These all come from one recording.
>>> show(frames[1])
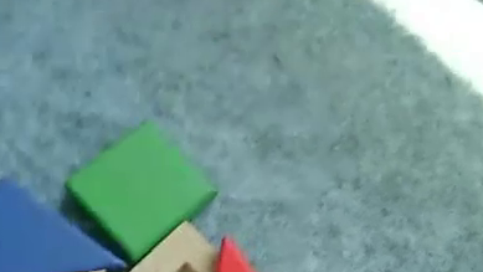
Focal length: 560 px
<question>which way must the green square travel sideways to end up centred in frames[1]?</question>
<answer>right</answer>
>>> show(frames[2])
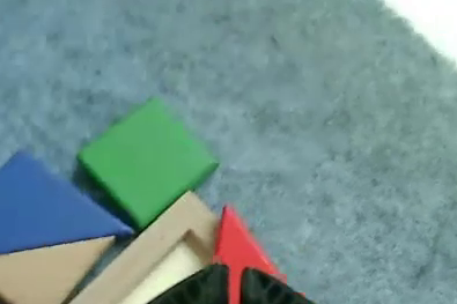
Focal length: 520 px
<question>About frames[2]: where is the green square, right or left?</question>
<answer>left</answer>
